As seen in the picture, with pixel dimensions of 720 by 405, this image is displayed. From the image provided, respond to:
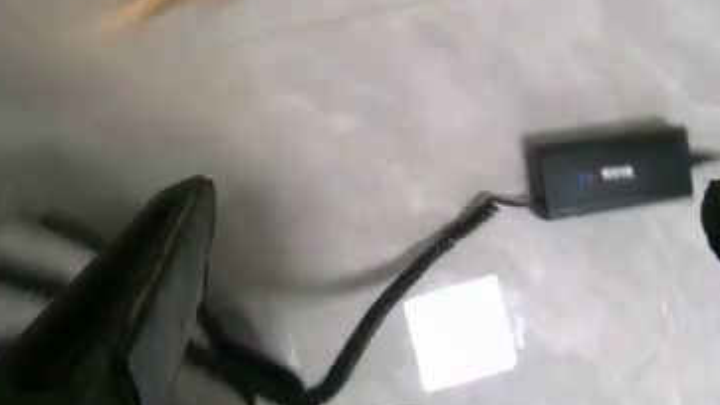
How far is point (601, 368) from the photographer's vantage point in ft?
2.595

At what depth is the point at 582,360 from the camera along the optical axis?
0.787 metres

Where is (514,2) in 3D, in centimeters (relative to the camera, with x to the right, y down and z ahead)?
(18.8, -24.2, 77.6)

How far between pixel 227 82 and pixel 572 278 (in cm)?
47.4

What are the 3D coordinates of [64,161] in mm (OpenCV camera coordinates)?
(-341, -47, 784)

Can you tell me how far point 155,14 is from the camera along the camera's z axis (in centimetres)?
76.9

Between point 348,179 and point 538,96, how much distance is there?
0.254m

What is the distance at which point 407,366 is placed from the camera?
795mm

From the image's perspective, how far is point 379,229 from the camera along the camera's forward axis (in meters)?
0.795

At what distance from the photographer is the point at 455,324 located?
0.773m

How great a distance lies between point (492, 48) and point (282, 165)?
290 mm

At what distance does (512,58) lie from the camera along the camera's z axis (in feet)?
2.553

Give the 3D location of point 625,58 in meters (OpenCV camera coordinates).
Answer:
(0.329, -0.178, 0.779)

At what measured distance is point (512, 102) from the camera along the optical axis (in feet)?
2.566

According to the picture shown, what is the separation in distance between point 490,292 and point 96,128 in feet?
1.649

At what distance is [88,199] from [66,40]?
7.19 inches

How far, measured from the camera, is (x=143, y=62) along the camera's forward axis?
2.540ft

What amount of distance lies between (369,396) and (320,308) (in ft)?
0.409
